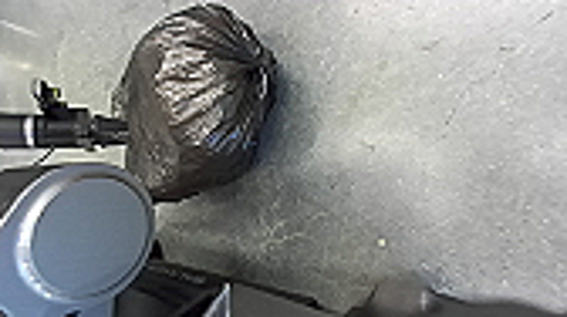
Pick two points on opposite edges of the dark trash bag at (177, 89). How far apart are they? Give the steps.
Physical size ~ 23.0 cm
Edge pixels: (137, 49), (251, 164)
Size in the image = sqrt((251 - 137)**2 + (164 - 49)**2) = 162 px
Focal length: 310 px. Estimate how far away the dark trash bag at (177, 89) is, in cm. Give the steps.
Distance = focal length * physical size / size in the image = 310 * 23.0 / 162 = 44.0 cm
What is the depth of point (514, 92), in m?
0.344
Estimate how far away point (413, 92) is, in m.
0.404
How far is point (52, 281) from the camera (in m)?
0.244
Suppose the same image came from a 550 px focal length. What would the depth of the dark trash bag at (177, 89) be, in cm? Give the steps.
Distance = focal length * physical size / size in the image = 550 * 23.0 / 162 = 78.1 cm
